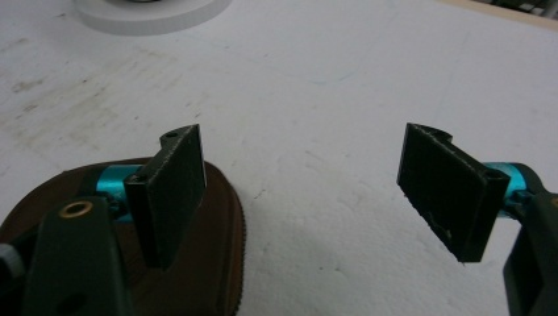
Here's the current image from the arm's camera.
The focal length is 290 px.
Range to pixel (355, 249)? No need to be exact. 0.15 m
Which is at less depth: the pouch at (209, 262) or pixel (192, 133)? Pixel (192, 133)
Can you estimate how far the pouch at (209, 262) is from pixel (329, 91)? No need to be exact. 0.15 m
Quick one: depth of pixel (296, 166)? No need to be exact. 0.18 m
